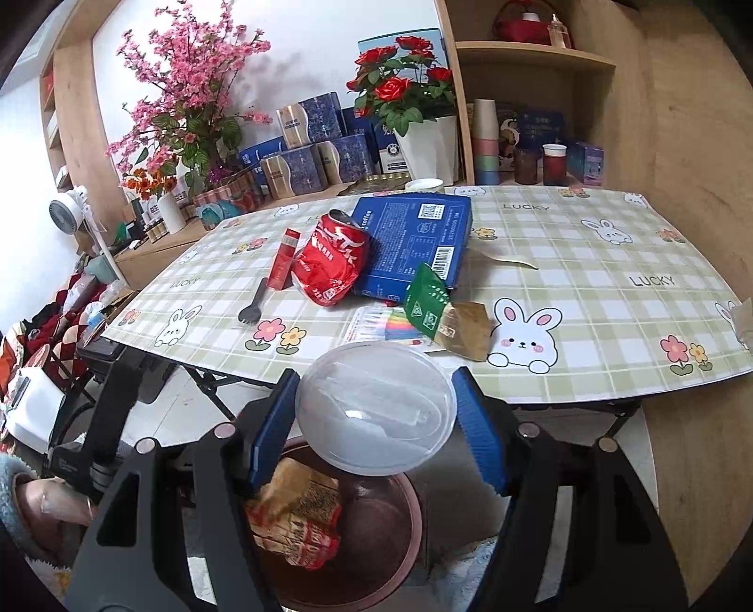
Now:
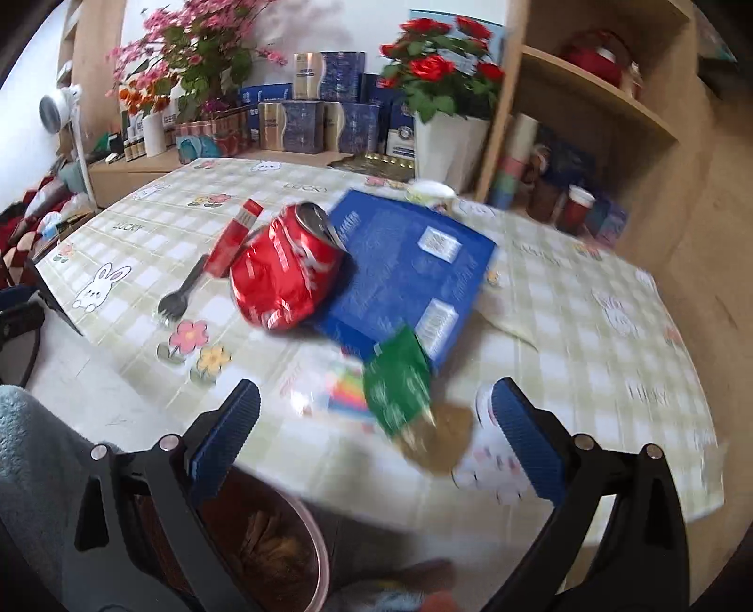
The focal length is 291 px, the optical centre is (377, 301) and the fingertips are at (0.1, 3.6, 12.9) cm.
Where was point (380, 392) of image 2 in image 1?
[416, 310]
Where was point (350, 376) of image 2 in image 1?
[396, 314]
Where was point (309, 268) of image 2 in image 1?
[348, 247]
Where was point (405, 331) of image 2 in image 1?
[422, 266]
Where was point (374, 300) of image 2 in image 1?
[398, 258]
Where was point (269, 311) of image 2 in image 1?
[327, 290]
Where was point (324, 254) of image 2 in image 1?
[356, 236]
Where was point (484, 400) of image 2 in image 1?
[500, 309]
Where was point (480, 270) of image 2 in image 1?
[464, 218]
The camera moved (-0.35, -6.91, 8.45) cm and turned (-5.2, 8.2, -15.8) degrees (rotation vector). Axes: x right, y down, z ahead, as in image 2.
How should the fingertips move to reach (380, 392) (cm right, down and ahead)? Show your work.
Match in image 1: (416, 310)
Lens distortion: small
Corrected for the turn = (416, 310) rotated by (5.2, -8.2, 15.8) degrees = (374, 288)
Shift in y = 288 − 392 = -104 px
Pixels from centre = 288 − 301 = -13 px
Depth = (focal length × move down − pixels from centre × move ahead) / shift = (291 × (-6.91) − (-13) × 8.45) / (-104) = (-2010.81 − (-109.85)) / (-104) = -1900.96 / (-104) = 18.3 cm
Right of the camera ≈ 0.2 cm
Down from the camera ≈ 5.9 cm
From the fingertips = (right, down, depth) − fingertips = (0.2, 5.9, 18.3) − (0.1, 3.6, 12.9) = (0.1, 2.3, 5.4) cm
Is that point where the fingertips would close? no
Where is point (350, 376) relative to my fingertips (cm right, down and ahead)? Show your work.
Match in image 1: (396, 314)
Lens distortion: small
Corrected for the turn = (396, 314) rotated by (5.2, -8.2, 15.8) degrees = (354, 287)
Shift in y = 287 − 376 = -89 px
Pixels from centre = 287 − 301 = -14 px
Depth = (focal length × move down − pixels from centre × move ahead) / shift = (291 × (-6.91) − (-14) × 8.45) / (-89) = (-2010.81 − (-118.3)) / (-89) = -1892.51 / (-89) = 21.3 cm
Right of the camera = (x − centre x) × depth / focal length = (350 − 377) × 21.3 / 291 = -2.0 cm
Down from the camera = (y − centre y) × depth / focal length = (376 − 301) × 21.3 / 291 = 5.5 cm
From the fingertips = (right, down, depth) − fingertips = (-2.0, 5.5, 21.3) − (0.1, 3.6, 12.9) = (-2.1, 1.9, 8.4) cm
Is that point where the fingertips would close? no
